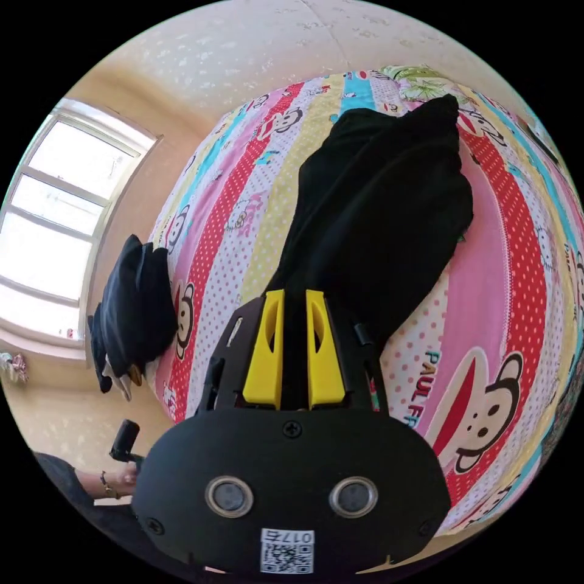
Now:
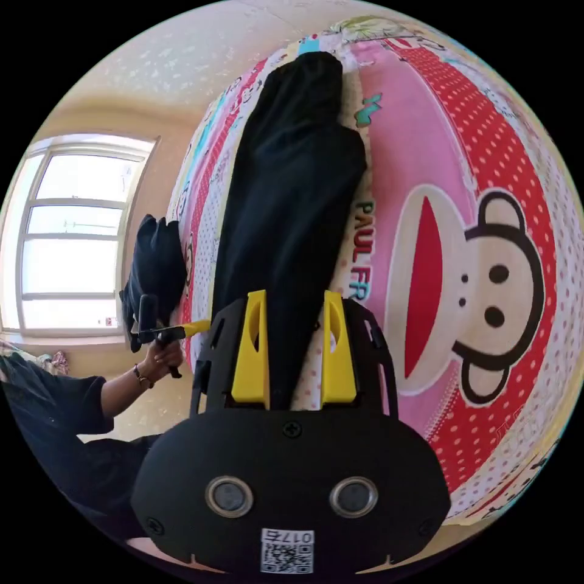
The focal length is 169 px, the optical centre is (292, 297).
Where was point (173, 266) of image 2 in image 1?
[160, 312]
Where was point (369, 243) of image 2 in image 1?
[421, 391]
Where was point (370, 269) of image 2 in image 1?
[417, 409]
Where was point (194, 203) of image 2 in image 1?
[197, 242]
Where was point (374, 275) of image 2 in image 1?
[418, 412]
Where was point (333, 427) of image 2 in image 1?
on the gripper
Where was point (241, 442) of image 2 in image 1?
on the gripper
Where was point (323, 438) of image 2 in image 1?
on the gripper
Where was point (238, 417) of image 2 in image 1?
on the gripper
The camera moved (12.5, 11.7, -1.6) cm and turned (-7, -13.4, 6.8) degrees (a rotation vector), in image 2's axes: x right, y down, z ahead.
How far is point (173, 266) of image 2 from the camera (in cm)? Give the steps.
Same point in image 1: (160, 312)
Lens distortion: too large to triangulate
Depth by eye ≈ 43.1 cm
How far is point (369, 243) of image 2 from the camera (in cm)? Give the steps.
Same point in image 1: (421, 391)
Lens distortion: too large to triangulate
Depth by eye ≈ 13.1 cm
